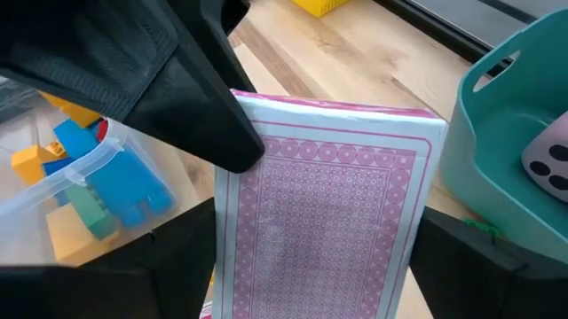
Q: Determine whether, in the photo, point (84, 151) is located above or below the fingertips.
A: above
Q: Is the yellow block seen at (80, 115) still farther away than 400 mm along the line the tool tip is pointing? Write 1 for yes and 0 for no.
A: 0
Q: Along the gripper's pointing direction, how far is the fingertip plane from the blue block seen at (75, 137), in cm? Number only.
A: 27
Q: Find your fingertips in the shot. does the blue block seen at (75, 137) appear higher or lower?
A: higher
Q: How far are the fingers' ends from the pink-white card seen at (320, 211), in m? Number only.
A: 0.02
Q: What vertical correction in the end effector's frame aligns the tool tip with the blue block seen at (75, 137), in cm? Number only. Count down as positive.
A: 5
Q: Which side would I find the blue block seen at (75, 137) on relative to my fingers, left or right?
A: left
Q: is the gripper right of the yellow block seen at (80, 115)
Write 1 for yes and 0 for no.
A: 1
